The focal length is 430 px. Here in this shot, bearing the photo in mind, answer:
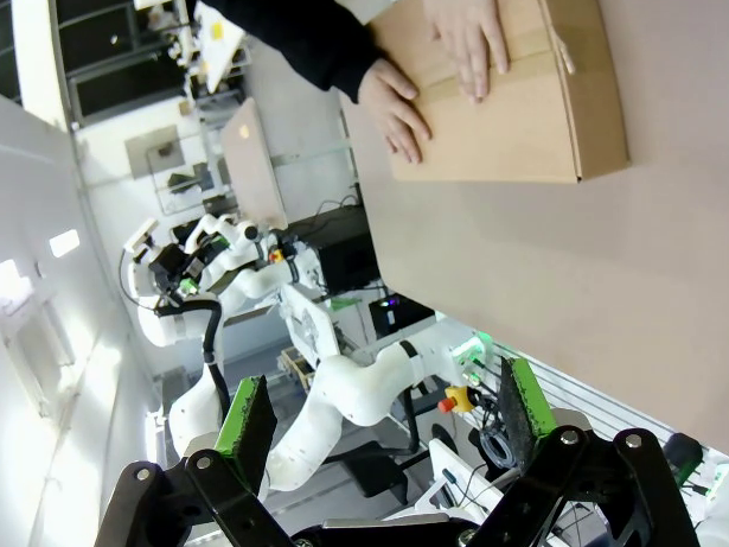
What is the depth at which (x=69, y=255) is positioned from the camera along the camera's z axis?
3713 millimetres

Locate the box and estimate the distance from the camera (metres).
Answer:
(532, 116), 0.376 metres

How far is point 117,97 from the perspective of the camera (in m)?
4.713

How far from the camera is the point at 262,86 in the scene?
428.6 cm

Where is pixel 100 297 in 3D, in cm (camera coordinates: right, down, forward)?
(-309.2, 26.8, 439.6)

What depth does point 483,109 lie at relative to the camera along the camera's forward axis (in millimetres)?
430

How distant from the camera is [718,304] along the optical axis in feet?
1.109

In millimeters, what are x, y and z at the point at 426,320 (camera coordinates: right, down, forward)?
(323, 249, 2243)

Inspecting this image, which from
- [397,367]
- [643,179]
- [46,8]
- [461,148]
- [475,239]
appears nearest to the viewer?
[643,179]

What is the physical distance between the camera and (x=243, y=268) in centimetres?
214.7

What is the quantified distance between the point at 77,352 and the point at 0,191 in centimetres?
154.9

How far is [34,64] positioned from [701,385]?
6431 millimetres

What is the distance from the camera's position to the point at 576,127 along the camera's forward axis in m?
0.343

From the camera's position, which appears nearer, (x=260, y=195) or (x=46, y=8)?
(x=260, y=195)

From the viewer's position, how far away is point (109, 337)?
168.64 inches

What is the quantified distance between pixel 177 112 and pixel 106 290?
2.484 metres

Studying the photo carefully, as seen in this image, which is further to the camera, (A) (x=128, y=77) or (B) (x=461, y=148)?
(A) (x=128, y=77)

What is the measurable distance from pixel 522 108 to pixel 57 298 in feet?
12.843
